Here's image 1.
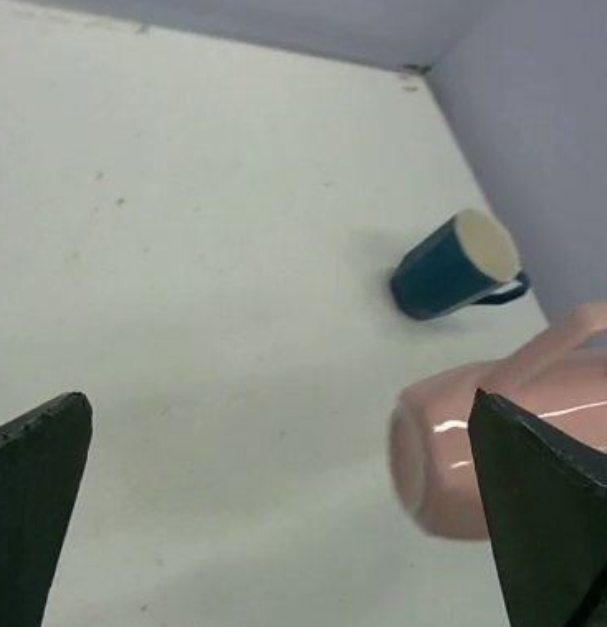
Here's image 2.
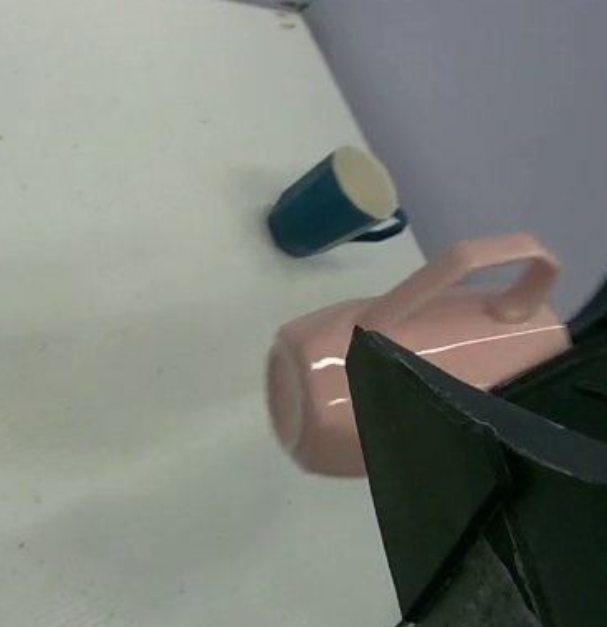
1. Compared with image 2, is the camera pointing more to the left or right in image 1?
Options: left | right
left
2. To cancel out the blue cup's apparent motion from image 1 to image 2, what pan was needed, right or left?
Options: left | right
left
